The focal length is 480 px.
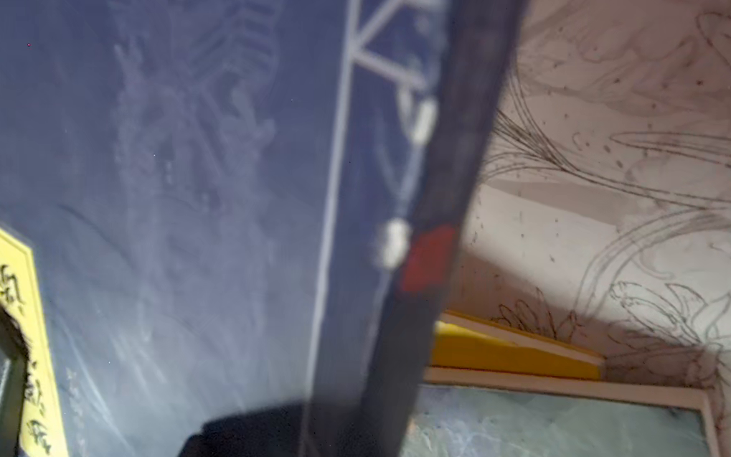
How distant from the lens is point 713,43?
16.1cm

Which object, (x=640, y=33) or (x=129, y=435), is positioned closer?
(x=129, y=435)

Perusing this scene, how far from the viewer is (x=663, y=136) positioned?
17.5 cm

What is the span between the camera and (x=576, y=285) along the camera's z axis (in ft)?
0.677

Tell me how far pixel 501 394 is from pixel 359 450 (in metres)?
0.131

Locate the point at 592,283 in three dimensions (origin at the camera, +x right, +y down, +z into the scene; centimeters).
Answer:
(8.1, 1.8, 20.1)

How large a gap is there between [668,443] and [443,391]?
0.068 m

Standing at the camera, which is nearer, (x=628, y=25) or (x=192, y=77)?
(x=192, y=77)

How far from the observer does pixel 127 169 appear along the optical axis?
0.072 meters

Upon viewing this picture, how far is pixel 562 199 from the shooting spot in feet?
0.679

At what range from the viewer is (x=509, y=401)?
188mm

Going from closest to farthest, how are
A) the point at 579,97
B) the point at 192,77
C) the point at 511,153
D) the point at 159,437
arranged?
the point at 192,77, the point at 159,437, the point at 579,97, the point at 511,153

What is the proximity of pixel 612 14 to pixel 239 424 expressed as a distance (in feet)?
0.584

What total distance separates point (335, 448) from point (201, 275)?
1.19 inches

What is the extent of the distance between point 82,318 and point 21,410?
0.228 ft

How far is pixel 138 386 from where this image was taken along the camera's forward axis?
9.7 cm

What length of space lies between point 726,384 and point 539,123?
99 millimetres

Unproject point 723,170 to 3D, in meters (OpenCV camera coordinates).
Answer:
(0.102, -0.017, 0.163)

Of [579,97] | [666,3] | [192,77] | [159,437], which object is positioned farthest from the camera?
[579,97]

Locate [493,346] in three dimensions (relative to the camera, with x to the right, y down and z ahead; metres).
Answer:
(0.048, 0.043, 0.211)

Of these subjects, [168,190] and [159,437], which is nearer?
[168,190]

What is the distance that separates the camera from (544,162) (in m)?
0.212

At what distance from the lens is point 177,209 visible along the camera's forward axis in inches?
2.77
